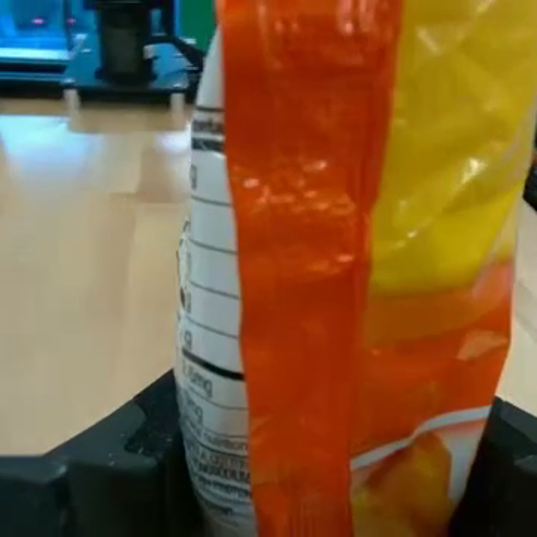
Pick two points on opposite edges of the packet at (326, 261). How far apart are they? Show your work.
True size ≈ 4.2 cm
Opposite edges: (181, 247), (512, 281)
Apparent size = √((512 - 181)² + (281 - 247)²) = 333 px
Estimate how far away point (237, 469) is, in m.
0.062
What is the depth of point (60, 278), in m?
0.294
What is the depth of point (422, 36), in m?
0.050
